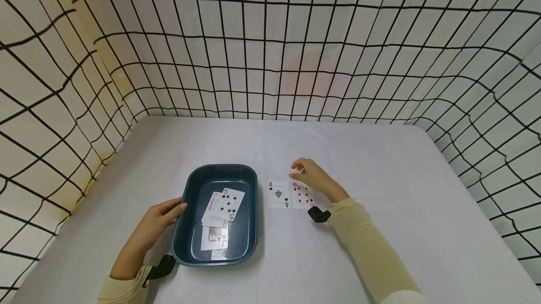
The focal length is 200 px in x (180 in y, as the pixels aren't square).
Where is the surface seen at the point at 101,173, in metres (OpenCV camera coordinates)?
(-0.440, 0.060, 0.547)

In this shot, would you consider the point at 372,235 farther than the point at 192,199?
No

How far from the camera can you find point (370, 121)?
73.6 cm

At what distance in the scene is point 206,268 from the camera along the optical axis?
41.2 centimetres

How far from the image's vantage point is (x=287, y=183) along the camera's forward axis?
55.4 centimetres

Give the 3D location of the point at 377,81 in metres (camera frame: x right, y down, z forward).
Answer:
(0.326, -0.233, 0.597)

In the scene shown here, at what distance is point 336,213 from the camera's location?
1.321ft

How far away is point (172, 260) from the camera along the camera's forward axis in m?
0.387

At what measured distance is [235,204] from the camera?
0.503 metres

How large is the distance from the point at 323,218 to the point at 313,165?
0.437 ft

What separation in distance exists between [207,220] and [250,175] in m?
0.153

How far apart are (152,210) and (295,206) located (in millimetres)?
317

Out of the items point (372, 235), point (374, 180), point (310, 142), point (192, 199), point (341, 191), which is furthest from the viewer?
point (310, 142)

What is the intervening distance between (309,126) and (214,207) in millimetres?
434

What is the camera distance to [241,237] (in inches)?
17.66

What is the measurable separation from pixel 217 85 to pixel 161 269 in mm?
539

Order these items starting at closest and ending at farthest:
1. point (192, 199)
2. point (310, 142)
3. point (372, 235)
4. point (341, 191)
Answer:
point (372, 235), point (341, 191), point (192, 199), point (310, 142)

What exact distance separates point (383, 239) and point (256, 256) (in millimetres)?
249

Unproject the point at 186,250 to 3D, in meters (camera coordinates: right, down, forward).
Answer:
(-0.163, 0.222, 0.418)

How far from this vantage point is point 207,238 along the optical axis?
44.7 centimetres

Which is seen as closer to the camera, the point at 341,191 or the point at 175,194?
the point at 341,191

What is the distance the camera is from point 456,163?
615 millimetres

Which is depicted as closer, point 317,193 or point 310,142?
point 317,193
